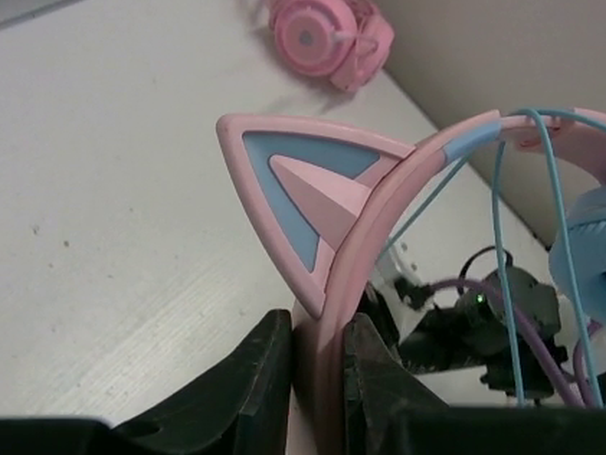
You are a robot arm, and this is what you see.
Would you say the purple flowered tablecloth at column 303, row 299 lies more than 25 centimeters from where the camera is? Purple flowered tablecloth not found
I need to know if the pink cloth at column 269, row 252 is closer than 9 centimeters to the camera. Not visible
